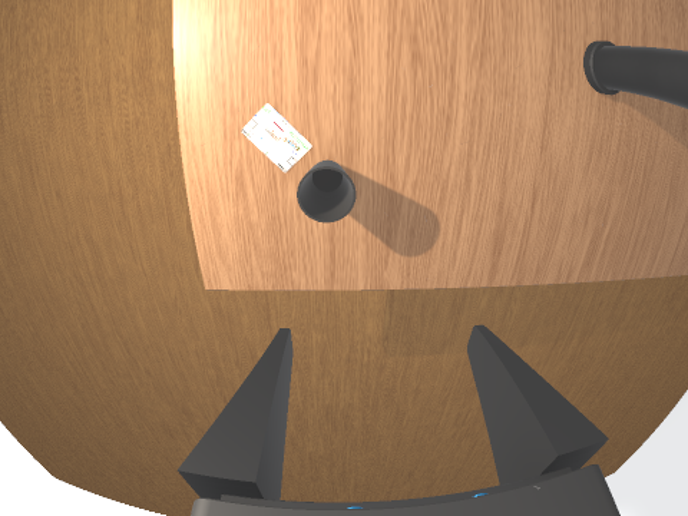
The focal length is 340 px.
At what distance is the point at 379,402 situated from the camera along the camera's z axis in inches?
73.01

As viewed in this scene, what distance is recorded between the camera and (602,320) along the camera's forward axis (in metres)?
1.665

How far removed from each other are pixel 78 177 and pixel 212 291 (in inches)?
33.40

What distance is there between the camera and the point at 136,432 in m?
2.074

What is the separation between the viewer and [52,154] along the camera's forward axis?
42.90 inches

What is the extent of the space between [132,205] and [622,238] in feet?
5.421

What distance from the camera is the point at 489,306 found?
1549 mm

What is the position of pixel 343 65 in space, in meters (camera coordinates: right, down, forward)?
(0.000, -0.247, 0.384)

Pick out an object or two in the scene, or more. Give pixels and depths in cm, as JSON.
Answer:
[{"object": "card", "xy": [275, 138], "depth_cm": 42.6}, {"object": "cup", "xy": [326, 192], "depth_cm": 45.8}]

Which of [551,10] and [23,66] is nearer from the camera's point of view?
[551,10]

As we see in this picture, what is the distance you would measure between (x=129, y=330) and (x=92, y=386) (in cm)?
85.4

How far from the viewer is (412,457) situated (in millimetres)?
2225

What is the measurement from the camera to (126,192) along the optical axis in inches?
47.77

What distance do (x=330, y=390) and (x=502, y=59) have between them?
69.52 inches

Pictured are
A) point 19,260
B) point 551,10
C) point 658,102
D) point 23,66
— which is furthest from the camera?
point 19,260

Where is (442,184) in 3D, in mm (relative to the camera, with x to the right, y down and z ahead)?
(142, -106, 464)

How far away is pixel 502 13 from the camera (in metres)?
0.344

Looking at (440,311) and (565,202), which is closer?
(565,202)
